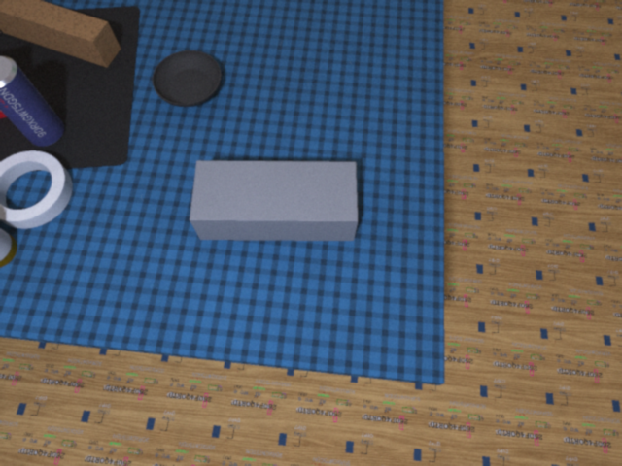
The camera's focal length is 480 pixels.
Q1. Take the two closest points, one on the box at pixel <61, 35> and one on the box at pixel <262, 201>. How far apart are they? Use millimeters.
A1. 276 millimeters.

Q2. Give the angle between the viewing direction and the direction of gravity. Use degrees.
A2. 23 deg.

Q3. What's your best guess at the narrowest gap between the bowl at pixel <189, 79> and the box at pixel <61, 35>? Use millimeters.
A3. 91 millimeters.

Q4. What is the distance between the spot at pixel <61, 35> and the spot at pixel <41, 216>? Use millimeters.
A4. 295 millimeters.

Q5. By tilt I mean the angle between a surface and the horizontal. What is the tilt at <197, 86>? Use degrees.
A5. 0 deg.

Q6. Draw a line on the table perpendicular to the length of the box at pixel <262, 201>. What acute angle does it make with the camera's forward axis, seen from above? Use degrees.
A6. 0 deg.

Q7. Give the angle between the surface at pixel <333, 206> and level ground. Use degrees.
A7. 0 deg.

